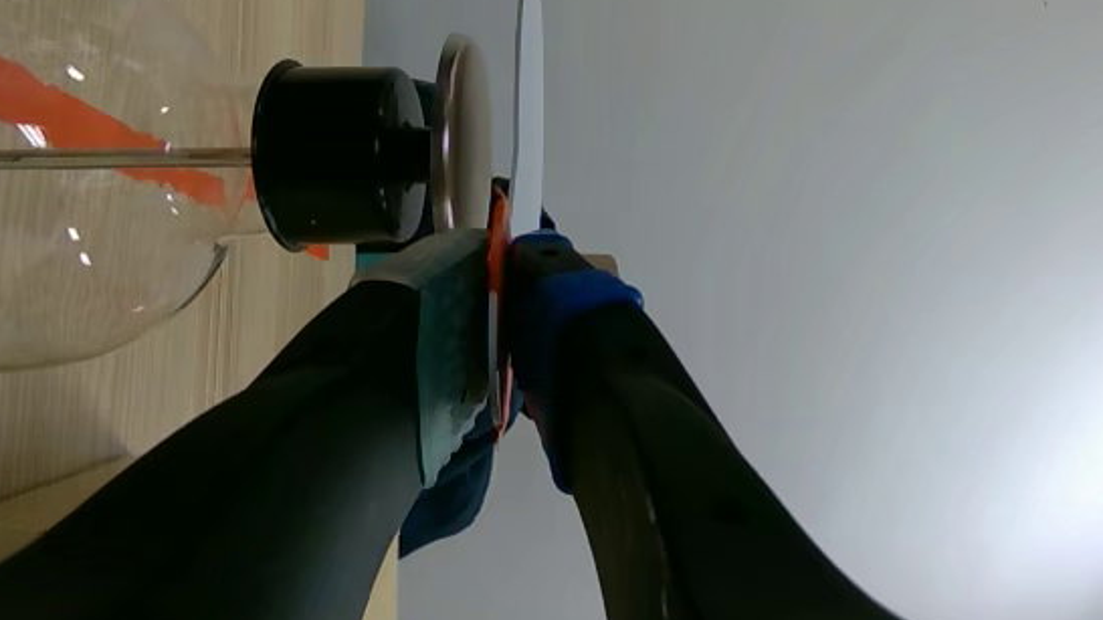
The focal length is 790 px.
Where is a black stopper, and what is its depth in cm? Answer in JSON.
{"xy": [342, 138], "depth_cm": 14.9}
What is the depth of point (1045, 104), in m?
1.04
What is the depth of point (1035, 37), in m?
0.99
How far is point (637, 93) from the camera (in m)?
1.04
